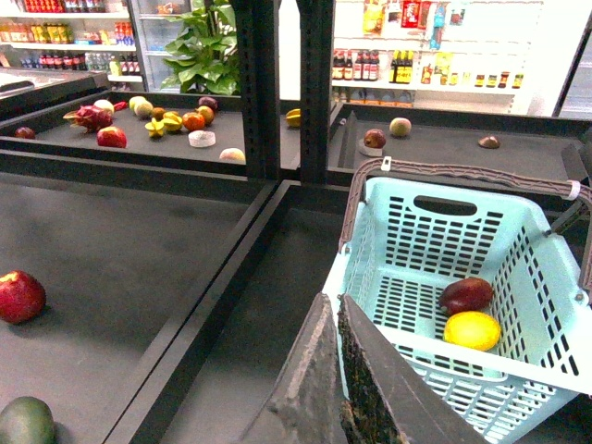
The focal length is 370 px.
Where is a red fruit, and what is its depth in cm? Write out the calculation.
Location: (21, 290)
Endpoints: (23, 271), (23, 321)
Span in the image = 321 − 271 = 50 px
Actual span ≈ 8.5 cm
Depth = focal length × actual span ÷ span in the image = 370 × 8.5 ÷ 50 = 62.9 cm
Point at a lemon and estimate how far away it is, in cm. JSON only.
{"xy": [475, 330], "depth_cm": 54.5}
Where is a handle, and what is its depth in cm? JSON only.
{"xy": [570, 190], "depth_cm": 40.9}
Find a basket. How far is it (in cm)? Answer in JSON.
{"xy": [408, 250], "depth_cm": 70.9}
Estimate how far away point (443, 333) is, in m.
0.579
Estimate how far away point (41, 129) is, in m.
1.494
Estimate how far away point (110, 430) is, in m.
0.423
